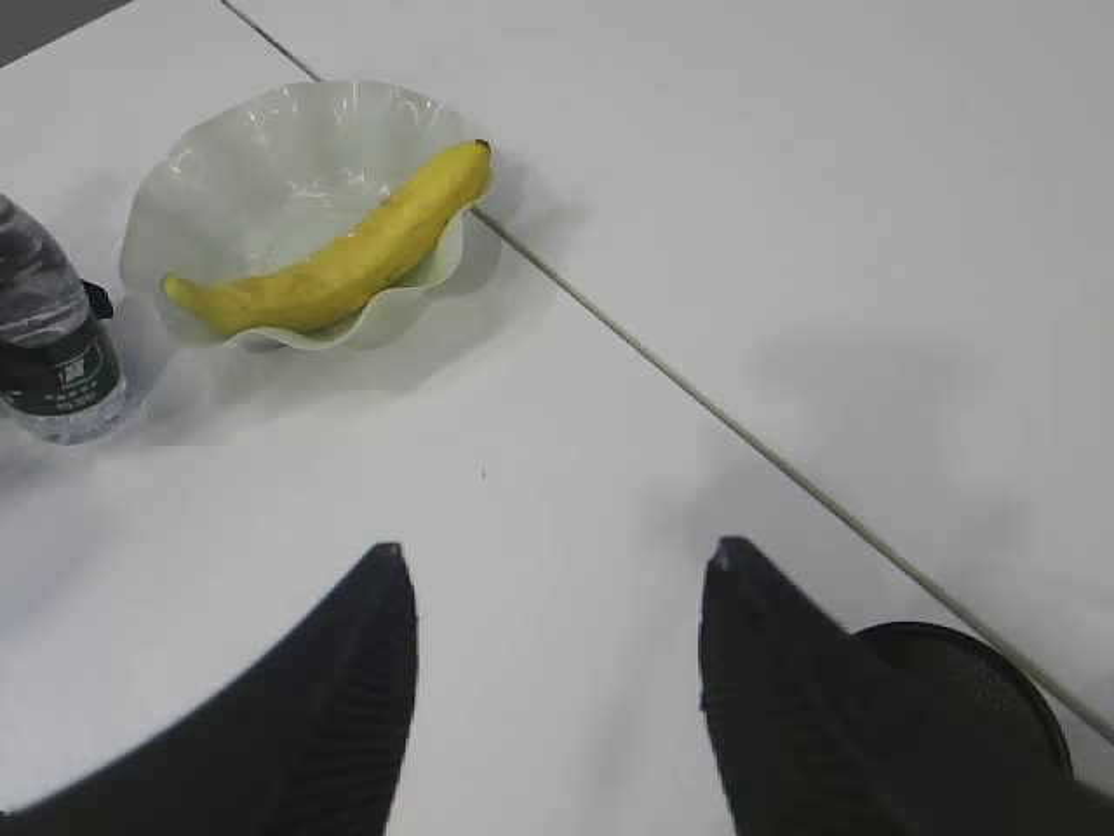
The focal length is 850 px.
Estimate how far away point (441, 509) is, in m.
0.449
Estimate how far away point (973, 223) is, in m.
0.516
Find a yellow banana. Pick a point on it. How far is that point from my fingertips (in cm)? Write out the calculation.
Where the fingertips would meet: pixel (553, 564), depth ≈ 12.1 cm
Yellow banana: pixel (310, 295), depth ≈ 49.7 cm
Ahead = object depth - fingertip depth = 49.7 - 12.1 = 37.6 cm
Right of the fingertips ≈ -14.4 cm
Down from the fingertips ≈ -7.8 cm
Distance = √(ahead² + right² + down²) = √(37.6² + (-14.4)² + (-7.8)²) = 41.0 cm
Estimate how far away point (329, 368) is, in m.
0.511
